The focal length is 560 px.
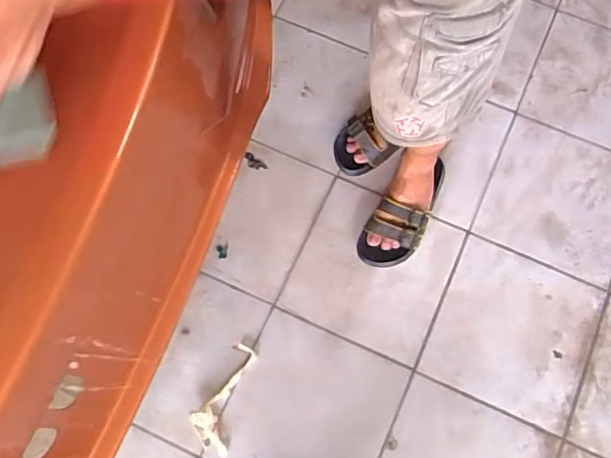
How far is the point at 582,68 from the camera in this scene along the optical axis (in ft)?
3.987

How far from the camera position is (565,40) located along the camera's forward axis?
4.021 feet

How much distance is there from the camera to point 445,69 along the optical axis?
0.601m

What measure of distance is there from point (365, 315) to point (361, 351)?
0.067 m

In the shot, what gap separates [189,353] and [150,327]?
0.377 meters

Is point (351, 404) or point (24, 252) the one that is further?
point (351, 404)

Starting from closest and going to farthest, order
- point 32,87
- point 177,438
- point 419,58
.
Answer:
point 32,87 < point 419,58 < point 177,438

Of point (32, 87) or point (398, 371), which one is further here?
point (398, 371)

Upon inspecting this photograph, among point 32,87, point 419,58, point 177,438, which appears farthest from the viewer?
point 177,438

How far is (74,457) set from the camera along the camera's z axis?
0.697 meters

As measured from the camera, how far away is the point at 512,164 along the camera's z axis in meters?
1.172

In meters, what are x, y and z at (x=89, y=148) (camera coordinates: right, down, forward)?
(-0.187, -0.072, 0.513)

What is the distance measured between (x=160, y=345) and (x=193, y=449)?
38.9cm

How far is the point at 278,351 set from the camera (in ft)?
3.606

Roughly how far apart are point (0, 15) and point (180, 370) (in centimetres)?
79.6

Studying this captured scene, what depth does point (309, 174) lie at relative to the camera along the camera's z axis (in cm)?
120.1

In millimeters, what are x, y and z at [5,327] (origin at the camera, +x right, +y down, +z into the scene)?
(-239, 78, 485)

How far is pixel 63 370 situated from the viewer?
0.547 m

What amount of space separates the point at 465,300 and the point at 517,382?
0.176 meters

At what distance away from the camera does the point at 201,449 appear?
1067 millimetres

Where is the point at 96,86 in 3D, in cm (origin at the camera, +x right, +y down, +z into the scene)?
(-18.2, -12.7, 51.4)

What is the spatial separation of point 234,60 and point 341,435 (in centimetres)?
69.4

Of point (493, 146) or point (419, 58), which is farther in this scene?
point (493, 146)
